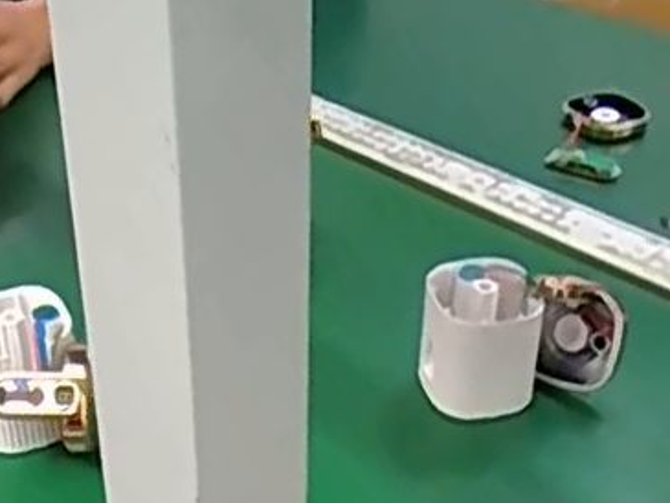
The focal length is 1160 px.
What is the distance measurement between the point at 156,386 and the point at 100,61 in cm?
9.8

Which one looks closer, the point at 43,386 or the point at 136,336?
the point at 136,336

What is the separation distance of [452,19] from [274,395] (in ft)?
3.140

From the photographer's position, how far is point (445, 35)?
1179 mm

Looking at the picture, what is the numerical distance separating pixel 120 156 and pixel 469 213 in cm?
56.3

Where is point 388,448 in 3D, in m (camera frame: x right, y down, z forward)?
(0.026, 0.097, 0.580)

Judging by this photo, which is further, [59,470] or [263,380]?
[59,470]

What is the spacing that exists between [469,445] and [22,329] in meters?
0.235

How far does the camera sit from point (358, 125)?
2.937 feet

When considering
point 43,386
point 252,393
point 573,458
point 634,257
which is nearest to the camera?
point 252,393

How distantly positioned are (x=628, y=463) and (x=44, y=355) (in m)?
0.295

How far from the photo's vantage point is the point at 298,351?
267 millimetres

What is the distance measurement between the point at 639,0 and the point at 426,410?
1257 mm

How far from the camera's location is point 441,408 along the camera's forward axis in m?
0.620

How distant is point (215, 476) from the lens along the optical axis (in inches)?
10.44

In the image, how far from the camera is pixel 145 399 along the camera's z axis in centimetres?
30.5

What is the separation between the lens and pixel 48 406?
1.798 ft

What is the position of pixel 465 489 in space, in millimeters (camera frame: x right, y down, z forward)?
(63, 116, 577)

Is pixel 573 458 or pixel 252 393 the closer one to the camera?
pixel 252 393

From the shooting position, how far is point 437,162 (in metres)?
0.838

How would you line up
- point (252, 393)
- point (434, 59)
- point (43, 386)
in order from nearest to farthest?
point (252, 393)
point (43, 386)
point (434, 59)

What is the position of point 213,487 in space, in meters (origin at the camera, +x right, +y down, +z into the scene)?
(-0.028, 0.054, 0.266)

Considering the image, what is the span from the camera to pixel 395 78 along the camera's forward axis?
118.2 centimetres
